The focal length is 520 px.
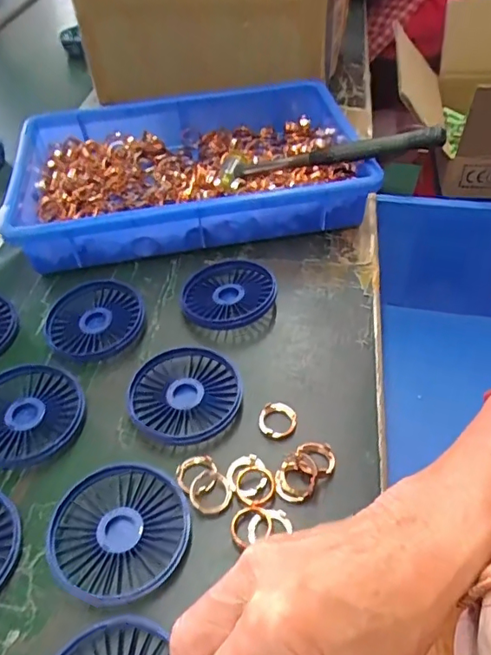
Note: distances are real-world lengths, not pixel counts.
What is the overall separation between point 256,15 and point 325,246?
0.353 meters

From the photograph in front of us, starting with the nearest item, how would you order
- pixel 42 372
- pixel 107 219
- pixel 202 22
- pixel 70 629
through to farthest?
pixel 70 629, pixel 42 372, pixel 107 219, pixel 202 22

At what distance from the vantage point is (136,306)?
0.464 m

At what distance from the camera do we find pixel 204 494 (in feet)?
1.167

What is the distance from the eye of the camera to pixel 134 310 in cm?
46.3

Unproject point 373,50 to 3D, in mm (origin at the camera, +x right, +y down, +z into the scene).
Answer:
(280, -605, 1134)

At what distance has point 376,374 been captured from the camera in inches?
16.70

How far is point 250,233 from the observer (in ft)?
1.724

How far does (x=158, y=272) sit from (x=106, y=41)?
42.3cm

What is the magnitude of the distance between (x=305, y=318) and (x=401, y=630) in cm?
29.5

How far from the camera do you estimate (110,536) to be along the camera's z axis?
0.332 meters

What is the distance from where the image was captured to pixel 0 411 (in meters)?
0.403

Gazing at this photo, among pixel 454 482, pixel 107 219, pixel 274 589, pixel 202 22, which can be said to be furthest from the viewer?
pixel 202 22

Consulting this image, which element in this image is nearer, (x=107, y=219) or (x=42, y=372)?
(x=42, y=372)

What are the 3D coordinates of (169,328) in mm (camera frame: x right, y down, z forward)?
(-69, 1, 471)

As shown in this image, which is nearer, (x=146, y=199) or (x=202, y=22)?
(x=146, y=199)

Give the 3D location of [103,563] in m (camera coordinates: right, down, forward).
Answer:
(-0.088, 0.147, 0.322)

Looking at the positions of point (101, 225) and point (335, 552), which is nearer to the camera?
point (335, 552)

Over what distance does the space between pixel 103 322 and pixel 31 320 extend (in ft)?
0.241

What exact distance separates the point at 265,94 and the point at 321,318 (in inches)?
13.64

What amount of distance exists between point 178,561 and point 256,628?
14.3 cm

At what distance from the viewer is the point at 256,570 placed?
211 millimetres

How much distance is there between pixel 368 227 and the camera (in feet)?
1.795
